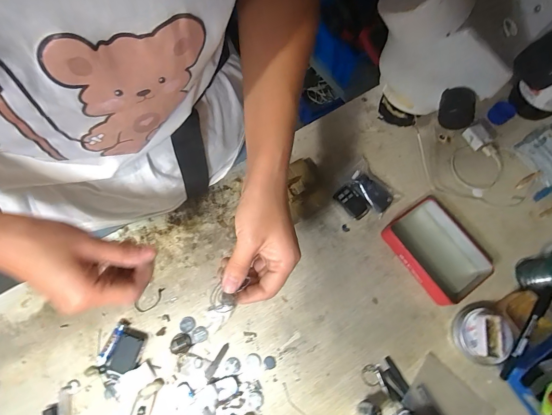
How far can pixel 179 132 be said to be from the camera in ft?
1.014

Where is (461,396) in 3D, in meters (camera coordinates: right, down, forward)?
(0.235, 0.238, 0.380)

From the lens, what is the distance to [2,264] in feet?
0.701

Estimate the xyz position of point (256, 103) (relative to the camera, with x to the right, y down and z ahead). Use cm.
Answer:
(-1.8, -9.6, 27.7)

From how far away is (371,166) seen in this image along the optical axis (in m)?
0.487

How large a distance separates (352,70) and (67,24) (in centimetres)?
102.5

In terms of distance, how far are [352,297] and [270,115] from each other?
0.281m

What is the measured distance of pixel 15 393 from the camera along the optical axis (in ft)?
1.177

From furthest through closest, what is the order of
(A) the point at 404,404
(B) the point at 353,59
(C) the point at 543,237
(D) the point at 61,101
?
(B) the point at 353,59
(C) the point at 543,237
(A) the point at 404,404
(D) the point at 61,101

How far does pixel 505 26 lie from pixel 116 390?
576 mm

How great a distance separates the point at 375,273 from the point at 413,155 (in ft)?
0.689

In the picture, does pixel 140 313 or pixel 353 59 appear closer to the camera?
pixel 140 313

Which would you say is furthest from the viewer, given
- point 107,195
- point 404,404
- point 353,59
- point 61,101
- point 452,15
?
point 353,59

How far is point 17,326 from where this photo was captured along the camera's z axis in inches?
15.24

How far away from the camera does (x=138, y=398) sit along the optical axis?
36.2 centimetres

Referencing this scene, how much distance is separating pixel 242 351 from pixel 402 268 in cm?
25.0

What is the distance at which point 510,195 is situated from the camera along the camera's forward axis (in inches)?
19.02

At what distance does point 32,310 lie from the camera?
0.395 metres

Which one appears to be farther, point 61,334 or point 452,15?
point 61,334

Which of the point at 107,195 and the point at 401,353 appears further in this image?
the point at 401,353

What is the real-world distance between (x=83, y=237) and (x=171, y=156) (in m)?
0.127

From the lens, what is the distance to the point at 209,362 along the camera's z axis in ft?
1.250

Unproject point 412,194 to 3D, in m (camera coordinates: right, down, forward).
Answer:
(0.212, -0.020, 0.468)
